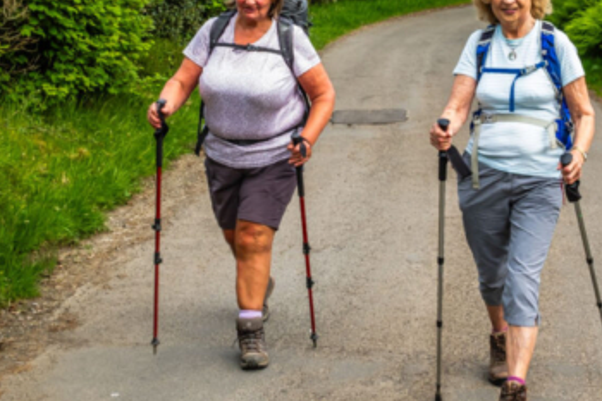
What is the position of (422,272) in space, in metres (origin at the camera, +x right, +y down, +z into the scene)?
(0.85, 0.51, 7.29)

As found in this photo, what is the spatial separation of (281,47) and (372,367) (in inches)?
70.1

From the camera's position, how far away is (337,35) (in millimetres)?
24665

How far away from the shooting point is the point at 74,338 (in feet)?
20.3

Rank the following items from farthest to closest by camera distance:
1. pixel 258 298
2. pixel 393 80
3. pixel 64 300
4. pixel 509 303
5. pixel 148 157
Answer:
1. pixel 393 80
2. pixel 148 157
3. pixel 64 300
4. pixel 258 298
5. pixel 509 303

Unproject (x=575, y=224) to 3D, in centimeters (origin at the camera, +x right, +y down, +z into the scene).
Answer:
(225, 20, 849)

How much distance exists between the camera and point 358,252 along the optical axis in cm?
784

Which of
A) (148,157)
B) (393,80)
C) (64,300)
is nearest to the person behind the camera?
(64,300)

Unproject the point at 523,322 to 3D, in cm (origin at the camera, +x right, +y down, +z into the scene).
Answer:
(102, 56, 477)

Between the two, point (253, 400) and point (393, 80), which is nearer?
point (253, 400)

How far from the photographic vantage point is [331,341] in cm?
604

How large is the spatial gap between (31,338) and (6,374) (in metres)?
0.56

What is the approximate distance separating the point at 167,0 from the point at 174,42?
0.68m

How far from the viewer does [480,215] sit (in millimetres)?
5015

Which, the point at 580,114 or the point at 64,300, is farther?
the point at 64,300

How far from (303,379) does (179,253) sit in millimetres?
2657

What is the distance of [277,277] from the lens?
23.9ft

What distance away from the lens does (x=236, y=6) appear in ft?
18.2

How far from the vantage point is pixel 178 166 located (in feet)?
36.5

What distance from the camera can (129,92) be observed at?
11555mm

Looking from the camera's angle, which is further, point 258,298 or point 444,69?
point 444,69

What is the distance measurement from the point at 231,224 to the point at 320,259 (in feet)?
6.28

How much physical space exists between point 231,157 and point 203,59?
0.55 m
